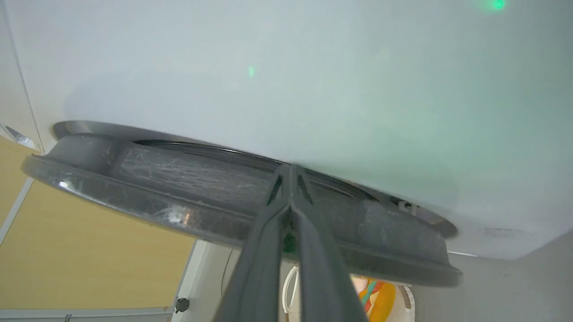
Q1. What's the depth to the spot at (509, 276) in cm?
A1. 43.6

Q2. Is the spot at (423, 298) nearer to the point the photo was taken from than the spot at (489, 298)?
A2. No.

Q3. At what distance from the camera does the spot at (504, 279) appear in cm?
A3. 43.9

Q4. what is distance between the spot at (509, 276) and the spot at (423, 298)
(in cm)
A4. 18.4

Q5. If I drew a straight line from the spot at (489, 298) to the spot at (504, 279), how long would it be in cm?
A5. 5.1

